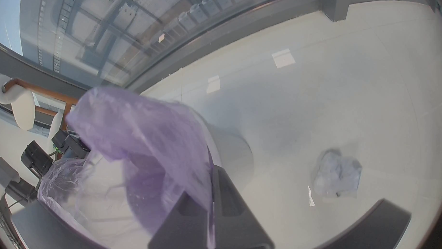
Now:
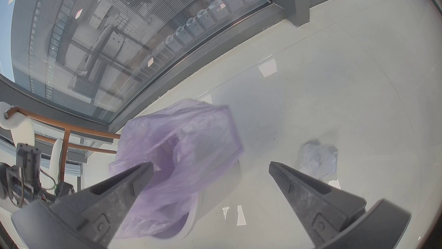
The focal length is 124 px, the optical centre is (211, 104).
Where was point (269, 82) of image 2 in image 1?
[298, 76]
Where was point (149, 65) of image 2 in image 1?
[159, 41]
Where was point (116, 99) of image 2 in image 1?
[123, 73]
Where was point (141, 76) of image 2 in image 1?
[151, 52]
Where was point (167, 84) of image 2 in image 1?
[180, 62]
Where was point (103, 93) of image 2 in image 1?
[111, 65]
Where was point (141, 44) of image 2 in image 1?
[155, 17]
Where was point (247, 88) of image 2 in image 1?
[272, 79]
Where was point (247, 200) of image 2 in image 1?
[253, 199]
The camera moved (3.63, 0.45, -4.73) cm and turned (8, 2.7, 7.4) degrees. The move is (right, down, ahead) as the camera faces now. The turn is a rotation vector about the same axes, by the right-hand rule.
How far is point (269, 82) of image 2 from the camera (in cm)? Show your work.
In image 1: (298, 76)
Lens distortion: too large to triangulate
Depth ≈ 36.7 cm
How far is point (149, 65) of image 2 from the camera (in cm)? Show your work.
In image 1: (159, 41)
Lens distortion: too large to triangulate
Depth ≈ 58.6 cm
